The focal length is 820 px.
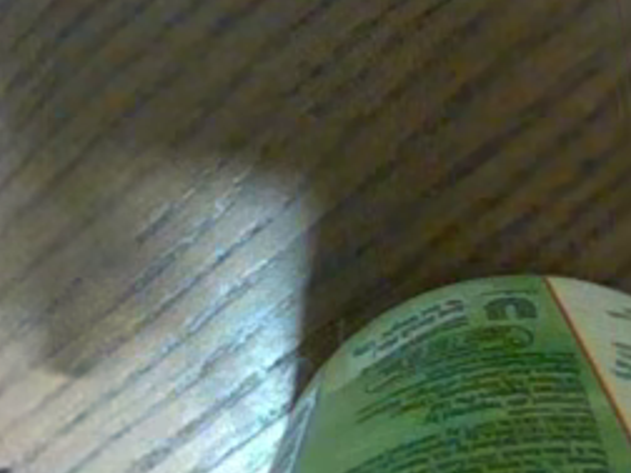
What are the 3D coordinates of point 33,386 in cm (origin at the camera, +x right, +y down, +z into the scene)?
(-4.0, 2.2, 12.6)

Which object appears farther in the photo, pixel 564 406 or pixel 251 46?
pixel 251 46

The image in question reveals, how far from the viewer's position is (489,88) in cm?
10.0

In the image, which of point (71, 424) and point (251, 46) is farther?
point (71, 424)

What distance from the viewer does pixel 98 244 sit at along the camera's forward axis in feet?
0.380

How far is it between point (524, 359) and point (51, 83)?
0.226ft

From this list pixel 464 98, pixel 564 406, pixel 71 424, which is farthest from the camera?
pixel 71 424

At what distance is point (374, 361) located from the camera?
0.094m

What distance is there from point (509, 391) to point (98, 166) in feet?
0.208

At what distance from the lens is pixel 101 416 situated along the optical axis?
0.412 ft

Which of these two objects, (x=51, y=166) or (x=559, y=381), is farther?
(x=51, y=166)

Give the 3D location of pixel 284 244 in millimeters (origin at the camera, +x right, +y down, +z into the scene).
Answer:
(-4, 1, 111)

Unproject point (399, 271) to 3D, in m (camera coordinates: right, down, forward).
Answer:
(0.012, 0.005, 0.110)

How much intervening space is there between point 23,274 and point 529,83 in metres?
0.073

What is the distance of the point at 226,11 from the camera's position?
0.102 meters

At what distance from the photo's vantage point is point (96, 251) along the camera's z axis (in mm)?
116

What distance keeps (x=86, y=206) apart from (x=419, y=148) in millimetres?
45

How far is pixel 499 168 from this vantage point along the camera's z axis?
0.337 feet

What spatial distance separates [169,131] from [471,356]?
5.0 centimetres

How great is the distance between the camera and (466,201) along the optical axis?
10.5 centimetres

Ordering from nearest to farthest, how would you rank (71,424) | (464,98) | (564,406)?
(564,406)
(464,98)
(71,424)

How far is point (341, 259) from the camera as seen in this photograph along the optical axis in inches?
4.36
